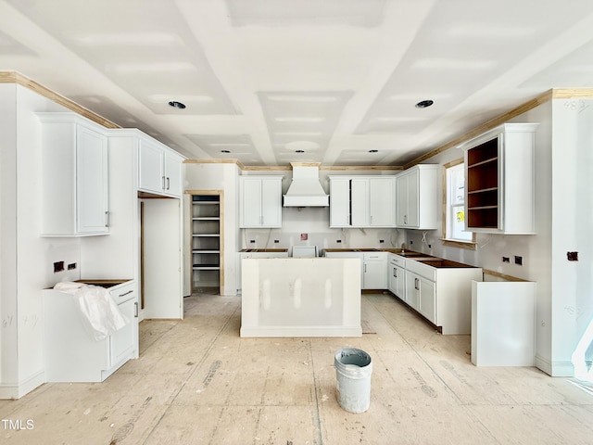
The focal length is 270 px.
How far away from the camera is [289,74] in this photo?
6.96 feet

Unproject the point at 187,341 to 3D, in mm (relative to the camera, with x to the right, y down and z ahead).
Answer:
(-1304, 1426, 3205)

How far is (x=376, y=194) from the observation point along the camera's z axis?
5480mm

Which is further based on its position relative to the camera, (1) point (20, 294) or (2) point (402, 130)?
(2) point (402, 130)

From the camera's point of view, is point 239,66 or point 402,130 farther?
point 402,130

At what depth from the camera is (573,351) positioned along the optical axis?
97.0 inches

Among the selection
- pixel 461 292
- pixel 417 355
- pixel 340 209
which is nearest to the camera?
pixel 417 355

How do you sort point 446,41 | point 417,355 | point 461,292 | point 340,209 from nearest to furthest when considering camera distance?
point 446,41, point 417,355, point 461,292, point 340,209

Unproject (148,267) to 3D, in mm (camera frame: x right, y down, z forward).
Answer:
(-2107, 641, 3814)

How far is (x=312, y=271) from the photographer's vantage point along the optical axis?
132 inches

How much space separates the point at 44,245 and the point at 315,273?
270cm

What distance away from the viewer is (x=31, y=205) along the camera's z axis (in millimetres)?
2260

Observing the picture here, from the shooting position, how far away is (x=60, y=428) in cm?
186

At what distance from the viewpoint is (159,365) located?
267cm

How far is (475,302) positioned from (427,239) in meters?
2.20

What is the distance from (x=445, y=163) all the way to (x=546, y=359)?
2.81m

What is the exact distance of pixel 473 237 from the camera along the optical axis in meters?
3.54

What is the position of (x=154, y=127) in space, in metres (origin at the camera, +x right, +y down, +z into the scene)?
(-1.79, -1.20, 3.37)

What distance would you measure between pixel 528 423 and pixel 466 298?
1682mm

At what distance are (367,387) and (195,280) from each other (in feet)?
14.8

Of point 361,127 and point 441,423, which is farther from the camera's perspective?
point 361,127

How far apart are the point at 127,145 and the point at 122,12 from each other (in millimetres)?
1516

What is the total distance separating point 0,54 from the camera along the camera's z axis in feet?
6.16
